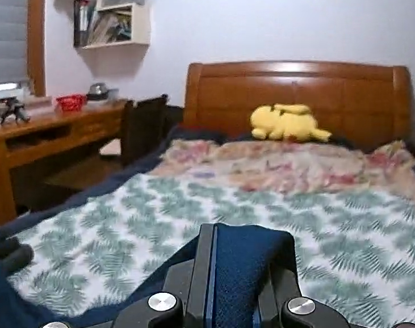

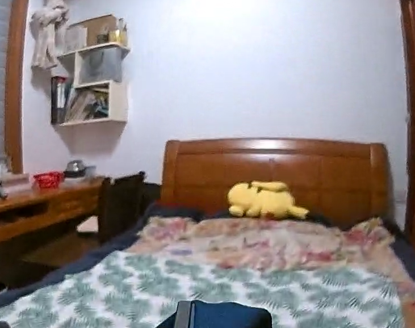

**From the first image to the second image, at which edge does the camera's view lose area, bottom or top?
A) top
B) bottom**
B

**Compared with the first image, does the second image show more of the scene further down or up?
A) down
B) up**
B

